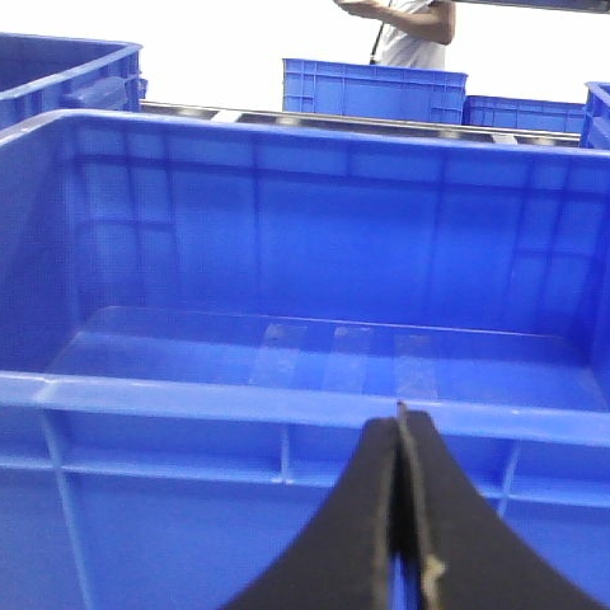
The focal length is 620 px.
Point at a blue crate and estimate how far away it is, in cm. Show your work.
Location: (327, 88)
Endpoints: (283, 84), (464, 98)
Span in the image = √((464 − 283)² + (98 − 84)²) = 182 px
Actual span ≈ 33.1 cm
Depth = focal length × actual span ÷ span in the image = 620 × 33.1 ÷ 182 = 112.8 cm
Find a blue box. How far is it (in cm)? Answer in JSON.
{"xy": [52, 83], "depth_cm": 50.0}
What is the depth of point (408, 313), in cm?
48.7
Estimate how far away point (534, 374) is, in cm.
45.4
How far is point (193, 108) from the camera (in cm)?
93.7
